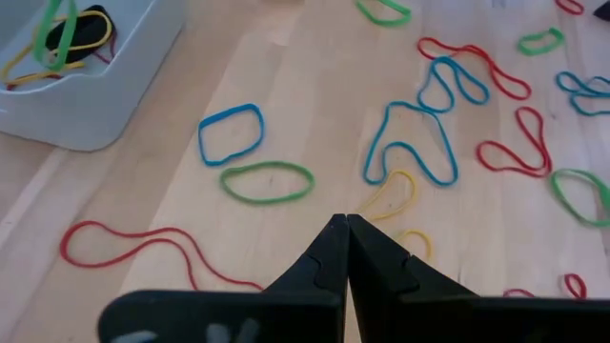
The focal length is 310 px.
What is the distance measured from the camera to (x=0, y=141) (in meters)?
0.232

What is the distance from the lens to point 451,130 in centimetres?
30.2

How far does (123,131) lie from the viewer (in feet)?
0.822

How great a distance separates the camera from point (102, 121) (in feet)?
0.723

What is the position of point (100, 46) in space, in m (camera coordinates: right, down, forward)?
(-0.184, -0.115, 0.271)

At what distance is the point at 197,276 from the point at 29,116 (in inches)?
5.69

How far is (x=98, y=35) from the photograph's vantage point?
26.3cm

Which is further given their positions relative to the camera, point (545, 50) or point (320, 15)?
point (545, 50)

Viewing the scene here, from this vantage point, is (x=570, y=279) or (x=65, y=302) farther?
(x=570, y=279)

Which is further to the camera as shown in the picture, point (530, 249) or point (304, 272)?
point (530, 249)

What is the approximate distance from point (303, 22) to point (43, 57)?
0.238 m

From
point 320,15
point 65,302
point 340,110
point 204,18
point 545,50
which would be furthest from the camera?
point 545,50

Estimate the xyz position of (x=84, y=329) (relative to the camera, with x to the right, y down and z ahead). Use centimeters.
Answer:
(-14.0, 9.6, 19.1)

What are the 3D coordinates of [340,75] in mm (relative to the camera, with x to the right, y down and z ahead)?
(33, -100, 310)

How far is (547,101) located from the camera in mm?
340

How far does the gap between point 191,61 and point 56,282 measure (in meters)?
0.207

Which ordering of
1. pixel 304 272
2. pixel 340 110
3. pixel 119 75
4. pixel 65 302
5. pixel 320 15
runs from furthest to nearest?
pixel 320 15
pixel 340 110
pixel 119 75
pixel 65 302
pixel 304 272

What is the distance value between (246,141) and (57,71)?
0.166 m

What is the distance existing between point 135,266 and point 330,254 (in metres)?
0.189

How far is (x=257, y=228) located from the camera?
23.4 centimetres

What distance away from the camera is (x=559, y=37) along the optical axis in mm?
393

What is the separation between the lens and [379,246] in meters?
0.079

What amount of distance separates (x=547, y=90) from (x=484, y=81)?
7.8 cm
